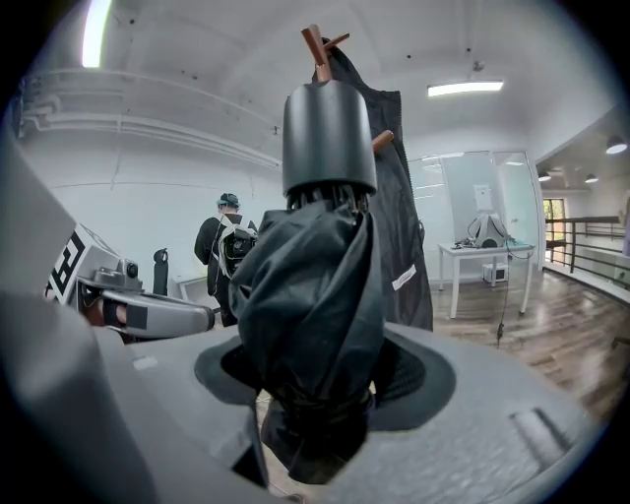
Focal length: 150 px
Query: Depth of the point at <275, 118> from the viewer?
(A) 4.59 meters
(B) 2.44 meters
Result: B
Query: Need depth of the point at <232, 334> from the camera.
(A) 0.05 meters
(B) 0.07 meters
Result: B
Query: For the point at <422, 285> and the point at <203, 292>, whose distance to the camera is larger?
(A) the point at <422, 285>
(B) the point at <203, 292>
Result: B
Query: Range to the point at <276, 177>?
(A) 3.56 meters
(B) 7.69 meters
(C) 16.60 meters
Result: A
